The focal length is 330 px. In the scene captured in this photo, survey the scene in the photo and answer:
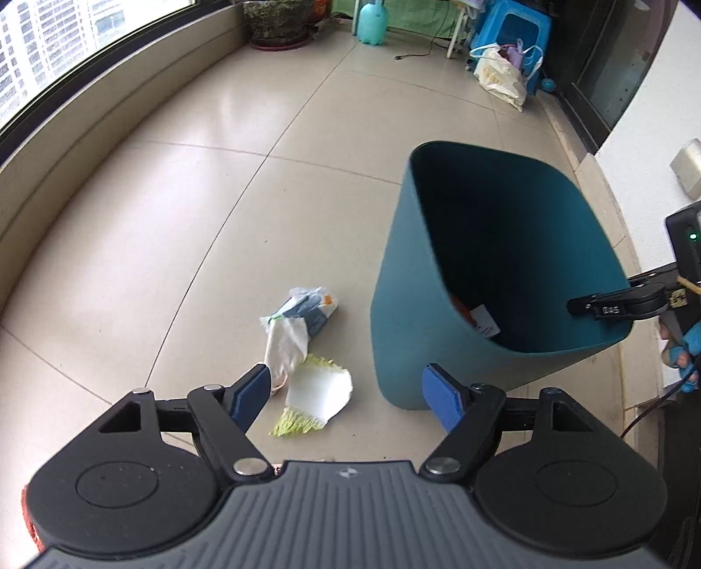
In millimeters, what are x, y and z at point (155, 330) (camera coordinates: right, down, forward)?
(-299, 63, 438)

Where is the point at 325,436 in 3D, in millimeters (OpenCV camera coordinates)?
(-31, 194, 400)

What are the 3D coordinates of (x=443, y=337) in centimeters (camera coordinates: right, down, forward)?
(6.1, 3.1, 20.3)

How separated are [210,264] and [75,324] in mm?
280

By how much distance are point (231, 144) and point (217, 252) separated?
12.36 inches

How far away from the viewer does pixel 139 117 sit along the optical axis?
0.690 metres

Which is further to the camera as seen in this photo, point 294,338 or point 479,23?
point 479,23

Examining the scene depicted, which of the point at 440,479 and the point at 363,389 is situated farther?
the point at 363,389

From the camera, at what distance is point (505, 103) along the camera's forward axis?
0.968m

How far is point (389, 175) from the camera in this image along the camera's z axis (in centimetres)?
66.0

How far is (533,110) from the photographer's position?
0.991 m

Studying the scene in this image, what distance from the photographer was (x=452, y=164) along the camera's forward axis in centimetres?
30.4

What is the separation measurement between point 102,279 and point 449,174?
1.895ft

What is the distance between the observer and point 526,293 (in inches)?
14.86

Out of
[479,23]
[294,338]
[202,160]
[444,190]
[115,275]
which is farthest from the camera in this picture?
[479,23]

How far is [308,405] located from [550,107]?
1.378 meters

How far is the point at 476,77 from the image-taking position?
1.060 metres

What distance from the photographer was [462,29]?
103.0 cm

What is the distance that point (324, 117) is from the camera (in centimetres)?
75.1

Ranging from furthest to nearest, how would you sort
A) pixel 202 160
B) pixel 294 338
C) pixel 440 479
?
pixel 202 160 → pixel 294 338 → pixel 440 479

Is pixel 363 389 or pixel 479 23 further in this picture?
pixel 479 23

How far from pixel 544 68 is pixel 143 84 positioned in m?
1.584

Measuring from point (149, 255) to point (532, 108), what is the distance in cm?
136.5
